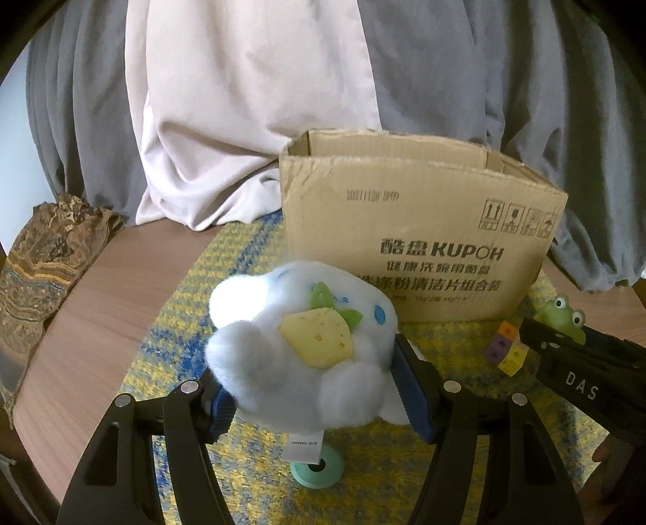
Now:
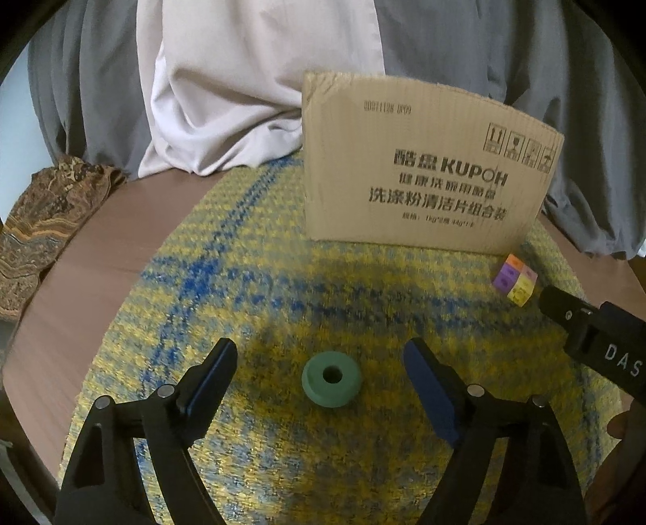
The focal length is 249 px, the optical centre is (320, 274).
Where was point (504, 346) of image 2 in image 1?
hidden
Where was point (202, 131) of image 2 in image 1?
[193, 184]
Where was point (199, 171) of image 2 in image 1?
[193, 226]
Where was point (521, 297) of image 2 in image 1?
[511, 368]
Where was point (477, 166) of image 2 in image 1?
[470, 246]
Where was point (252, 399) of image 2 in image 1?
[248, 477]
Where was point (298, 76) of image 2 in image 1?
[288, 123]
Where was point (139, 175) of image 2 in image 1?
[137, 221]
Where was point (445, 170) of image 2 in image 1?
[436, 254]
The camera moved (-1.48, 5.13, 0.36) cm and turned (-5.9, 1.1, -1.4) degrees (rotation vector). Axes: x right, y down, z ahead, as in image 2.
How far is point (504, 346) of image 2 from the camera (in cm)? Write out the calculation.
In image 1: hidden, so can't triangulate
Depth by eye ~ 15.0 cm
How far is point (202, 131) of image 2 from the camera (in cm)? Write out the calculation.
In image 1: (193, 184)
Lens distortion: too large to triangulate
Depth by eye ~ 33.0 cm
